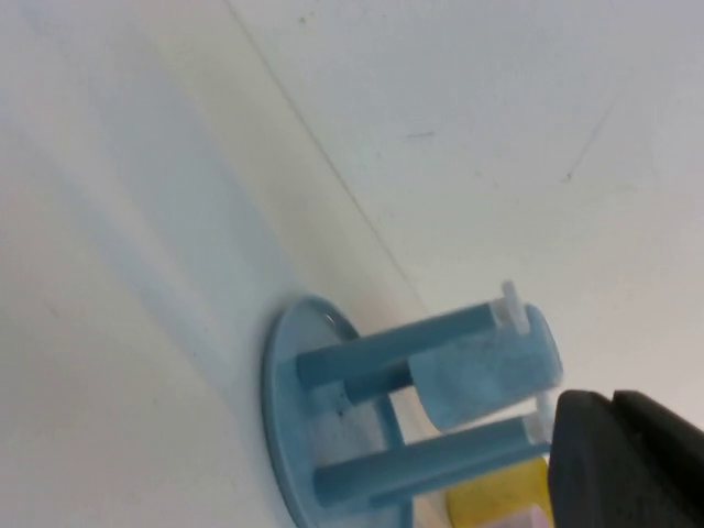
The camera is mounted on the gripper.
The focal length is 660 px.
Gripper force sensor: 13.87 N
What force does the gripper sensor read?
The gripper force sensor reads 13.87 N.
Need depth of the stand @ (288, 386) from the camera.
~0.40 m
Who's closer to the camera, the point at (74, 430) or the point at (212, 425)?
the point at (74, 430)
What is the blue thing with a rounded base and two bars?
Some kind of stand or holder
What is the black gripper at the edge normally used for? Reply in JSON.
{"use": "grasping and holding objects"}
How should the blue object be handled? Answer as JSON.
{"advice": "grip it gently but firmly by a solid part and keep it steady while moving it"}
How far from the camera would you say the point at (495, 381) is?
~0.42 m
